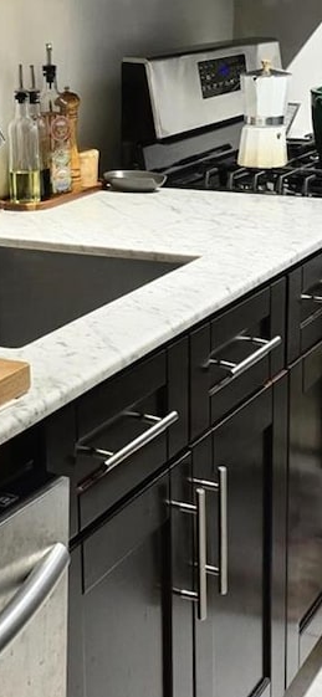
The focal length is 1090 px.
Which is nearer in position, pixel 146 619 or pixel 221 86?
pixel 146 619

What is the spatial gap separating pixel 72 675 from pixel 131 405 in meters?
0.26

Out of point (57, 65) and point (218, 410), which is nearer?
point (218, 410)

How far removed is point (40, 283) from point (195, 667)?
0.54 m

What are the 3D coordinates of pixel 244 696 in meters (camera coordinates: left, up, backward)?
(-0.11, -0.47, -1.53)

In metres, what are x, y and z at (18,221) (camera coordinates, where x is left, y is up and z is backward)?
(0.21, 0.19, -1.61)

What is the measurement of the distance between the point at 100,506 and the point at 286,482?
588mm

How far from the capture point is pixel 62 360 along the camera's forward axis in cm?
102

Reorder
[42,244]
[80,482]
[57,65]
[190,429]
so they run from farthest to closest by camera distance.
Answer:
[57,65]
[42,244]
[190,429]
[80,482]

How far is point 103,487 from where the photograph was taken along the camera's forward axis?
1063 millimetres

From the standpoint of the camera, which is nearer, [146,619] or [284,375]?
[146,619]

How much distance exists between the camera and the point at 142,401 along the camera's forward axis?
1125mm

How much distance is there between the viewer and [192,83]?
6.95 feet

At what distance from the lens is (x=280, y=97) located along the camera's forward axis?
78.4 inches

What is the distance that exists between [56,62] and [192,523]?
0.95m

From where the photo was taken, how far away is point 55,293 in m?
1.49

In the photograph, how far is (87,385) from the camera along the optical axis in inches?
38.8

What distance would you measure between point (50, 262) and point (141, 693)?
57cm

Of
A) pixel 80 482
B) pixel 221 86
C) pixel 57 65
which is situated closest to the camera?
pixel 80 482

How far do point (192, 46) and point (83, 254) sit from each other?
1.06 m

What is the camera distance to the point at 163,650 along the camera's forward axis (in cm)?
124

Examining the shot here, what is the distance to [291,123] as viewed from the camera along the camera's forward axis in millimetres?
2306

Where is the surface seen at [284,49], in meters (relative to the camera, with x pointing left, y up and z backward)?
(-0.29, 0.72, -2.59)
